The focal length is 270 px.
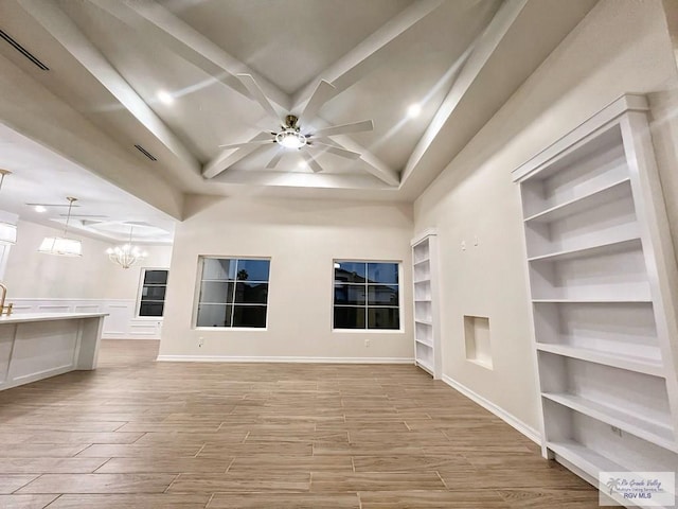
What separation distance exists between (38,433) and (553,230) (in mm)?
4265

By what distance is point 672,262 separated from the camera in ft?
4.17

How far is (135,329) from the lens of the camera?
7.56 m

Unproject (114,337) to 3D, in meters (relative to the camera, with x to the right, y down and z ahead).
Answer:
(-6.09, 2.26, 7.41)

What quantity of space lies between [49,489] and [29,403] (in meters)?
1.89

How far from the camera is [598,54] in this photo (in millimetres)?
1766

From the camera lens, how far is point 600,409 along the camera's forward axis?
1602 millimetres

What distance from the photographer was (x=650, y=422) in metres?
1.43

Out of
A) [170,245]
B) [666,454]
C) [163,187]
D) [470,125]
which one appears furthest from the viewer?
[170,245]

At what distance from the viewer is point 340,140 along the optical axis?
3.86m

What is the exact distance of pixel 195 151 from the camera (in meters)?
4.17

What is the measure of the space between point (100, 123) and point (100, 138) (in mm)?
199

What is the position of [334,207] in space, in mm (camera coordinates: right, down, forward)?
(-94, -928, 5371)

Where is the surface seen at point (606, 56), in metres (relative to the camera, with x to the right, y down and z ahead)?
(1.67, -1.24, 1.71)

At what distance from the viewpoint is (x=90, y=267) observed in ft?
24.8

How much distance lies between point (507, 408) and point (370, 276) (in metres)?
3.22

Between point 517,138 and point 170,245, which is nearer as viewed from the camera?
point 517,138

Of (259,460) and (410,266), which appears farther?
(410,266)

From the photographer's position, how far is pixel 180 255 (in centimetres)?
505

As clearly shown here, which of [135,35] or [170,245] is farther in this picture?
[170,245]

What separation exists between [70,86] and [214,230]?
113 inches

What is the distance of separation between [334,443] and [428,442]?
28.5 inches

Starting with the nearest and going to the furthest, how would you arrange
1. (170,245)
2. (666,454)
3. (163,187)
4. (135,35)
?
(666,454), (135,35), (163,187), (170,245)
